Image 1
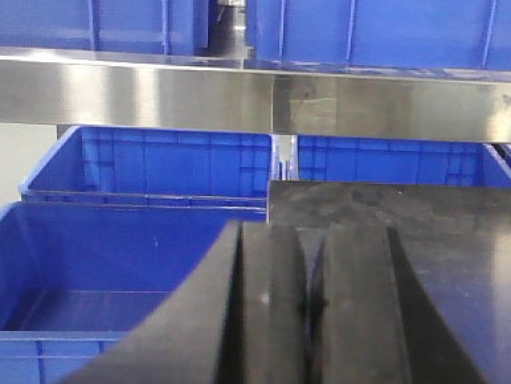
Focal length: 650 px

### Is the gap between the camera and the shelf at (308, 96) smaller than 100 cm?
Yes.

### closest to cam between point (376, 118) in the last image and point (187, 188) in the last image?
point (376, 118) in the last image

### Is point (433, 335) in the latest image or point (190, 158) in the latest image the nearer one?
point (433, 335) in the latest image

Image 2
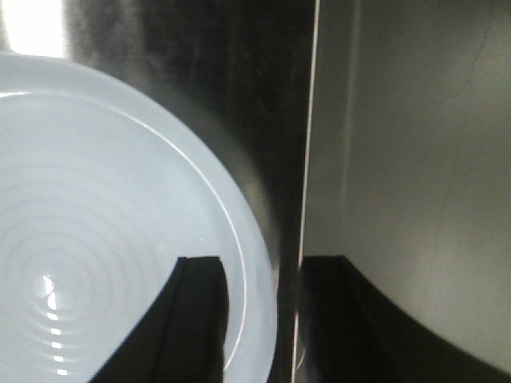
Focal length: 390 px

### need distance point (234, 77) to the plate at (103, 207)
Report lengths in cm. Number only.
7.3

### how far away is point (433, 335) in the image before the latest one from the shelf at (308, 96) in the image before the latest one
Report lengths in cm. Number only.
48.7

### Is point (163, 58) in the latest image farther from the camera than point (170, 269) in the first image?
No.

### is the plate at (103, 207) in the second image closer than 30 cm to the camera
Yes.

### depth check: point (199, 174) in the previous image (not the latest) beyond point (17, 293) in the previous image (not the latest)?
Yes.

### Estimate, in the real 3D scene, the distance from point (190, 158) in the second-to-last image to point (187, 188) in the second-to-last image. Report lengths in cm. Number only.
6.8

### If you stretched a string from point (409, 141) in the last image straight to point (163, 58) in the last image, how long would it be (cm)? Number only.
80.2

